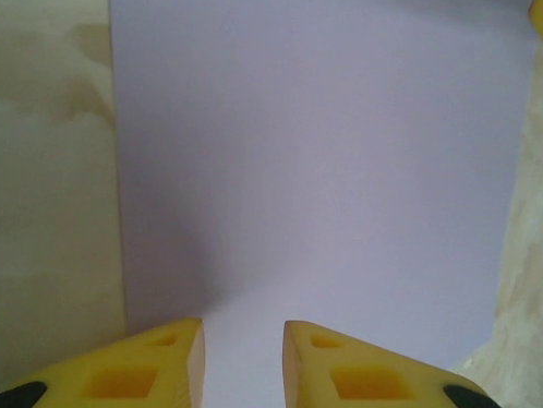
lens-to-point <7, 290> distance ... 2.8 inches
depth reading for point <129, 388> ... 2.9 inches
point <195, 153> compared to point <424, 57>, nearer ... Point <195, 153>
